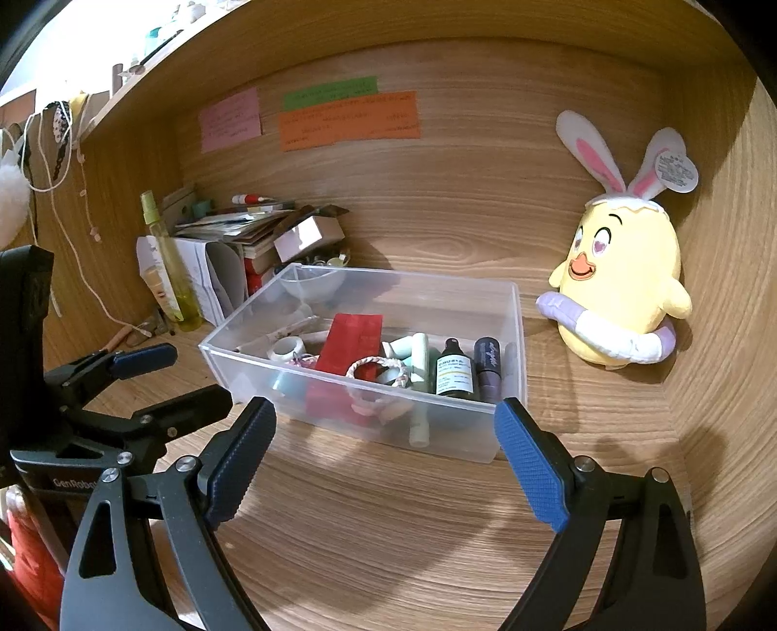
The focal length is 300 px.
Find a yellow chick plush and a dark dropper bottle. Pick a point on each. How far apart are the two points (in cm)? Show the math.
Yellow chick plush: at (621, 277), depth ≈ 19.7 cm
Dark dropper bottle: at (455, 369), depth ≈ 22.9 cm
Offset across the image ≈ 16.8 cm
Depth offset = 22.9 - 19.7 = 3.2 cm
Straight-line distance = sqrt(offset across the image^2 + depth offset^2) = sqrt(16.8^2 + 3.2^2) = 17.1 cm
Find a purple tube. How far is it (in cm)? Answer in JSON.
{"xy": [487, 362], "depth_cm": 25.6}
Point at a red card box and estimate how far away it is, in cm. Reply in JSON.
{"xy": [351, 340], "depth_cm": 29.8}
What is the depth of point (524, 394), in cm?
16.6
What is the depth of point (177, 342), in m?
0.37
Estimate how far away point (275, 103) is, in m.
0.34
